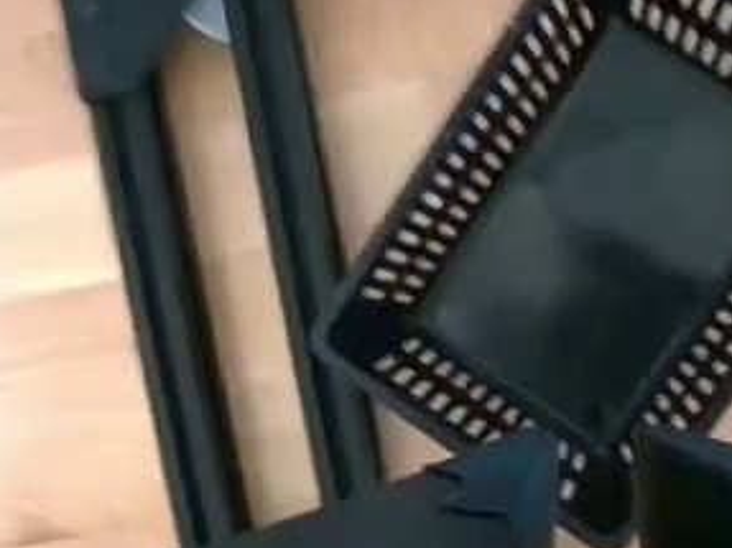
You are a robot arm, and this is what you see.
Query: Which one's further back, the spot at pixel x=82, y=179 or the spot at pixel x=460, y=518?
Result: spot at pixel x=82, y=179
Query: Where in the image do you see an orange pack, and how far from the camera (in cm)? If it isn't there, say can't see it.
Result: can't see it
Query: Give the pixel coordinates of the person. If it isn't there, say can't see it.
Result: can't see it
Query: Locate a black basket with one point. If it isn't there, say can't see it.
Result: x=615, y=212
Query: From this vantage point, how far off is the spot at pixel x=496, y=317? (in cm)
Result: 29.4
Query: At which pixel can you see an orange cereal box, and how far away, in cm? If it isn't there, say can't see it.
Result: can't see it
